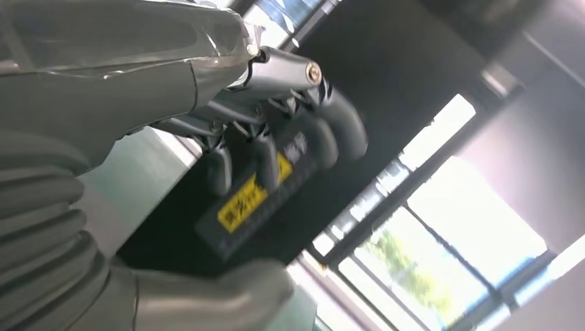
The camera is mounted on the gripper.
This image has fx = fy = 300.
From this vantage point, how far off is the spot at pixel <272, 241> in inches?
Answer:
11.5 inches.
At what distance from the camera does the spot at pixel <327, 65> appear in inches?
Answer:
10.8 inches.
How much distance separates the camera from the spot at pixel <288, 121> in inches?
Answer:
11.0 inches.
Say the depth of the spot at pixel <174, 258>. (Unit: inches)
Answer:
12.3 inches.
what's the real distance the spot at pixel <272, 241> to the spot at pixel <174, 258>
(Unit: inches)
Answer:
4.3 inches.
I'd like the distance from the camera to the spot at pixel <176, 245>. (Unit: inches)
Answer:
12.3 inches.
